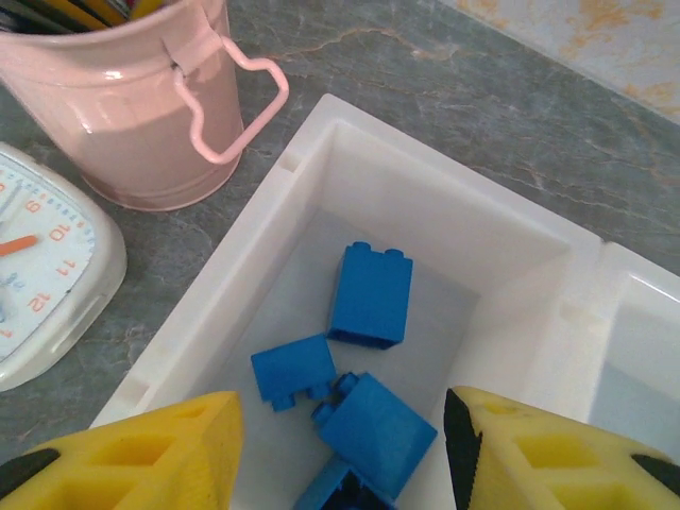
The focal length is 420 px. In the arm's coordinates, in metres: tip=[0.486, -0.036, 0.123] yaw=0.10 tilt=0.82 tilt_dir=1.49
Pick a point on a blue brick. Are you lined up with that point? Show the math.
Blue brick: at (369, 427)
Going straight down, the gripper lands at: (301, 409)
Offset right in the image ≈ 0.024 m
Offset up in the image ≈ -0.007 m
Image right, in the arm's axes = (cos(yaw), sin(yaw)) = (cos(0.10), sin(0.10)) = (0.995, 0.100)
Image up, in the arm's axes = (-sin(yaw), cos(yaw)) = (-0.100, 0.995)
Move = offset right · image right + offset up · image up = 0.024 · (0.995, 0.100) + (-0.007) · (-0.100, 0.995) = (0.025, -0.005) m
Target = tip + move = (0.486, -0.036) + (0.025, -0.005) = (0.511, -0.041) m
Distance to move = √(0.025² + (-0.005)²) = 0.025 m
Lined up (within 0.02 m)? 0.025 ≥ 0.02, so no
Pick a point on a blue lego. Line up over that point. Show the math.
Blue lego: at (293, 367)
Going straight down, the gripper lands at: (301, 409)
Offset right in the image ≈ -0.005 m
Offset up in the image ≈ 0.017 m
Image right, in the arm's axes = (cos(yaw), sin(yaw)) = (cos(0.10), sin(0.10)) = (0.995, 0.100)
Image up, in the arm's axes = (-sin(yaw), cos(yaw)) = (-0.100, 0.995)
Move = offset right · image right + offset up · image up = -0.005 · (0.995, 0.100) + 0.017 · (-0.100, 0.995) = (-0.007, 0.016) m
Target = tip + move = (0.486, -0.036) + (-0.007, 0.016) = (0.479, -0.020) m
Distance to move = √((-0.007)² + 0.016²) = 0.017 m
Lined up to begin with (within 0.02 m)? 0.017 < 0.02, so yes
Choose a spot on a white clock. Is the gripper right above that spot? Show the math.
White clock: at (62, 249)
Going straight down, the gripper lands at: (301, 409)
Offset right in the image ≈ -0.104 m
Offset up in the image ≈ 0.064 m
Image right, in the arm's axes = (cos(yaw), sin(yaw)) = (cos(0.10), sin(0.10)) = (0.995, 0.100)
Image up, in the arm's axes = (-sin(yaw), cos(yaw)) = (-0.100, 0.995)
Move = offset right · image right + offset up · image up = -0.104 · (0.995, 0.100) + 0.064 · (-0.100, 0.995) = (-0.110, 0.053) m
Target = tip + move = (0.486, -0.036) + (-0.110, 0.053) = (0.376, 0.017) m
Distance to move = √((-0.110)² + 0.053²) = 0.122 m
Lined up (within 0.02 m)? 0.122 ≥ 0.02, so no
